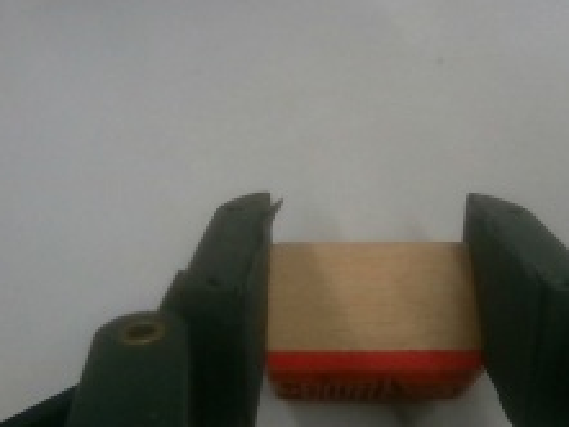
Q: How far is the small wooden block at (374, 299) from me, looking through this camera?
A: 8.6cm.
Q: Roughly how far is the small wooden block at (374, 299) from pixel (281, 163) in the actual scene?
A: 5.4cm.
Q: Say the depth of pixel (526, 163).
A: 12.7cm.
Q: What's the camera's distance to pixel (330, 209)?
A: 12.4cm.
